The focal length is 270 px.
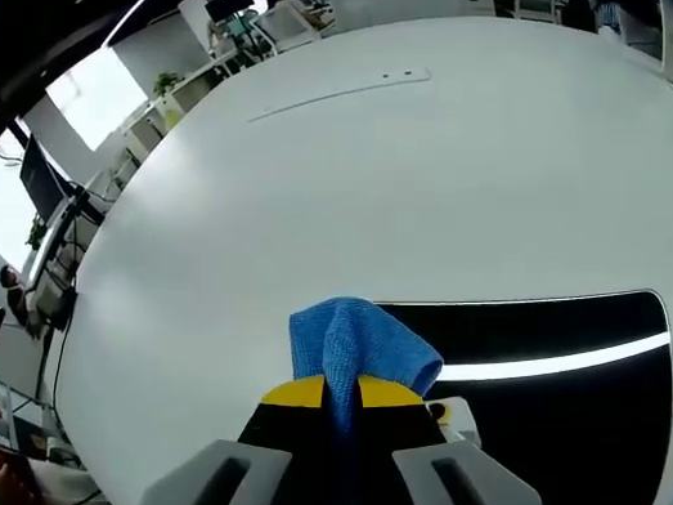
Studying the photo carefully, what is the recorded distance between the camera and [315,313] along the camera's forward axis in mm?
127

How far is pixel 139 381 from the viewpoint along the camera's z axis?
17.6 centimetres

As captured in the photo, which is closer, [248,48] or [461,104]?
[461,104]

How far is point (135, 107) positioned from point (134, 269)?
567.7 centimetres

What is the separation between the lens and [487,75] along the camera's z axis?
273 mm

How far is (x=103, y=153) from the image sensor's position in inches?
127.55

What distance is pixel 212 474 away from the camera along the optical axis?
4.4 centimetres

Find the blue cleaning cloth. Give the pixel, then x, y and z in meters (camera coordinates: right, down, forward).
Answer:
(357,345), at (0.009, 0.039, 0.110)

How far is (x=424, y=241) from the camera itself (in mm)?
169

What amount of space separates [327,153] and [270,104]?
235mm

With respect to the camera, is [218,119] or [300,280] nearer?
[300,280]

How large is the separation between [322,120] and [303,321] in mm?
261

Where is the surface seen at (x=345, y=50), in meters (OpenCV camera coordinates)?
(0.026, -0.458, 0.492)

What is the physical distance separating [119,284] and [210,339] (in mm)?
213

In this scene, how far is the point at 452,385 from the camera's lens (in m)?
0.114

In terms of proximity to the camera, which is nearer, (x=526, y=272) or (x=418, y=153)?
(x=526, y=272)

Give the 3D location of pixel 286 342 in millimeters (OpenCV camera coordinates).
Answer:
(-31, 56, 161)

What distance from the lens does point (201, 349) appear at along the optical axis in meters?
0.177
